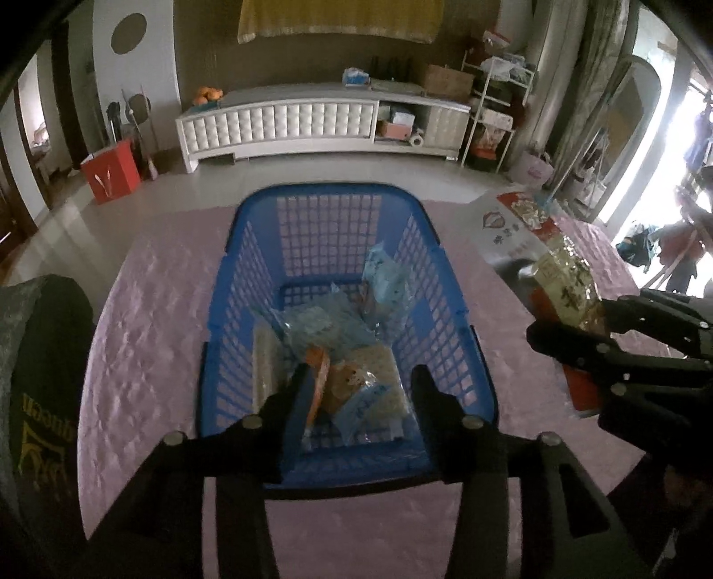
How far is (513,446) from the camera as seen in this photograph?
0.07m

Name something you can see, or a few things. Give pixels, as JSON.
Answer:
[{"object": "dark cloth", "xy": [40, 428]}]

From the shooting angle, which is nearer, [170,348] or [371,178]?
[170,348]

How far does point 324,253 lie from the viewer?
31.6 centimetres

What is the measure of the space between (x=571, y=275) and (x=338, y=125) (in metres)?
1.51

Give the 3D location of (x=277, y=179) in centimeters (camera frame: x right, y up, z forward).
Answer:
(-42.0, 60.3, 124.7)

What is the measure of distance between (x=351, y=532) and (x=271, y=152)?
161.5cm

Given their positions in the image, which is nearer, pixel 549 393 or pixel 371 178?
pixel 549 393

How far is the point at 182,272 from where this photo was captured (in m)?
0.33

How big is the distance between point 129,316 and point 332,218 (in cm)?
31.0

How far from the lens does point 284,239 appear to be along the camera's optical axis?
29.3 centimetres

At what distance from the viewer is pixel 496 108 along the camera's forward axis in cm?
119.7

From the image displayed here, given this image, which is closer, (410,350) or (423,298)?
(423,298)

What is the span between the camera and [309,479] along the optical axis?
0.11 meters

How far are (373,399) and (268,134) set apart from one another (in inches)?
58.87

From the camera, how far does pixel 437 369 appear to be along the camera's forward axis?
0.21 m

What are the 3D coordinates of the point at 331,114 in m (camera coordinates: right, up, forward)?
(-0.155, 0.983, 1.214)

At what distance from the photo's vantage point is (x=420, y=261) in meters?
0.24
